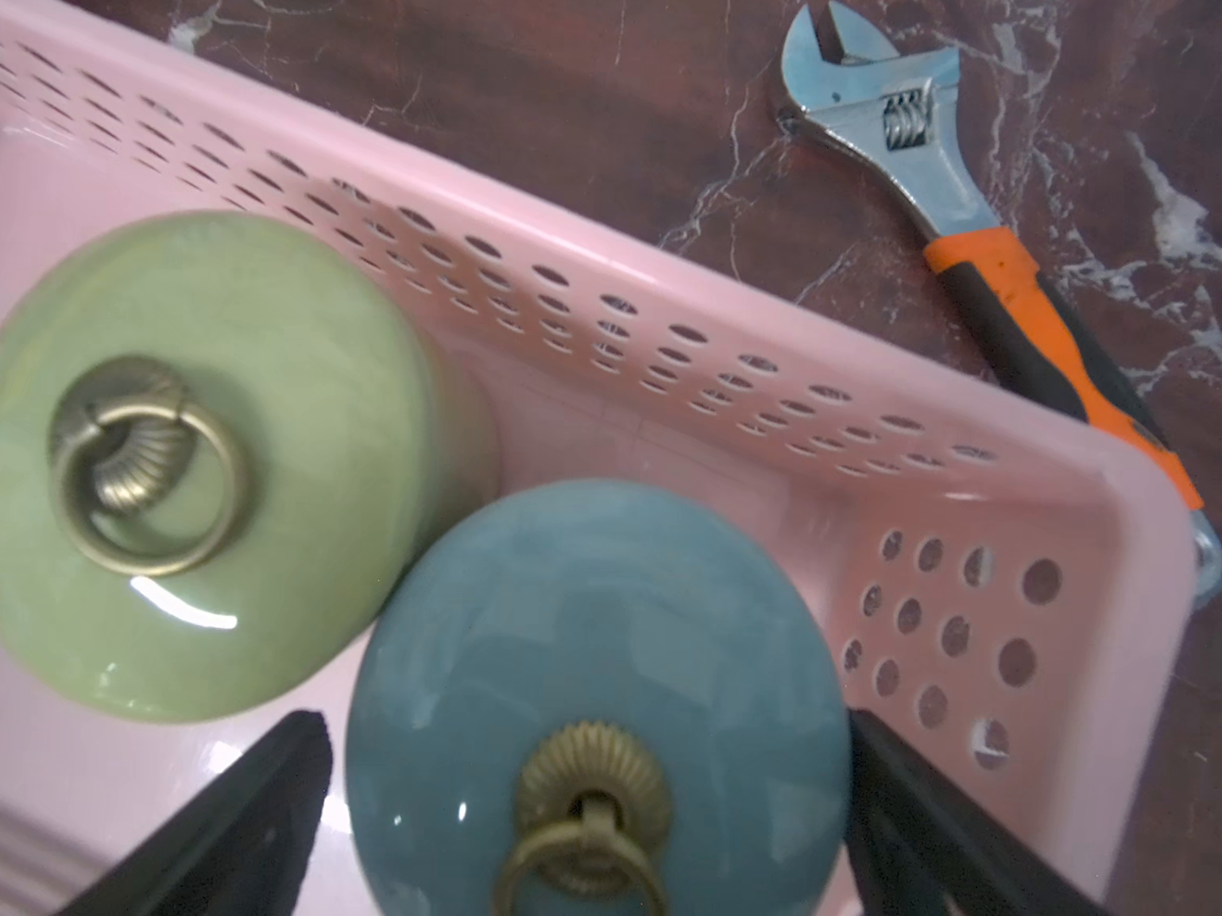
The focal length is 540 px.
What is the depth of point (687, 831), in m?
0.074
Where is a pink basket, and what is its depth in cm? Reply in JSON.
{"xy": [979, 540], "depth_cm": 11.8}
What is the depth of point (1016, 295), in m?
0.162
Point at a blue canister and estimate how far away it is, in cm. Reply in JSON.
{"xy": [597, 735], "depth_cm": 7.3}
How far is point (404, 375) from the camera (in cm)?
8.8
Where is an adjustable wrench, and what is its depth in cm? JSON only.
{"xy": [872, 103], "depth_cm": 16.9}
